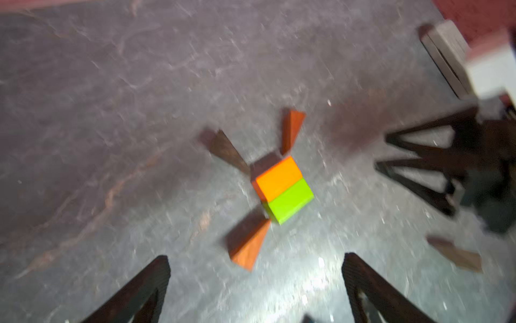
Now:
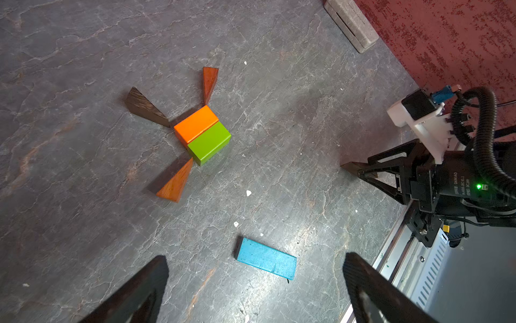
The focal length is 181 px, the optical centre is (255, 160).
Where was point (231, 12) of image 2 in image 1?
[318, 43]
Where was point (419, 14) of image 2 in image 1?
out of view
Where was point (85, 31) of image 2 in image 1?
[177, 59]
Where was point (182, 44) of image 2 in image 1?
[266, 78]
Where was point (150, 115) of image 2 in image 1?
[231, 160]
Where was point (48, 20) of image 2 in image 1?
[146, 46]
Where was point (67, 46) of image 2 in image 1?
[159, 74]
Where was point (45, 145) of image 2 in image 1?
[129, 180]
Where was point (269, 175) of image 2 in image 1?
[345, 244]
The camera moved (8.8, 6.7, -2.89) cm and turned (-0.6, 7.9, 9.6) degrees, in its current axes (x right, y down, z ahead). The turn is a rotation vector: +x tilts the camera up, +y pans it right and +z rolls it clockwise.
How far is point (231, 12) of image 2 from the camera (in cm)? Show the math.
Same point in image 1: (318, 43)
Lens distortion: small, but non-square pixels can throw off triangulation
Estimated depth ≈ 38.7 cm
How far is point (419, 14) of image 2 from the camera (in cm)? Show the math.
Same point in image 1: out of view, so can't triangulate
Estimated depth ≈ 49.3 cm
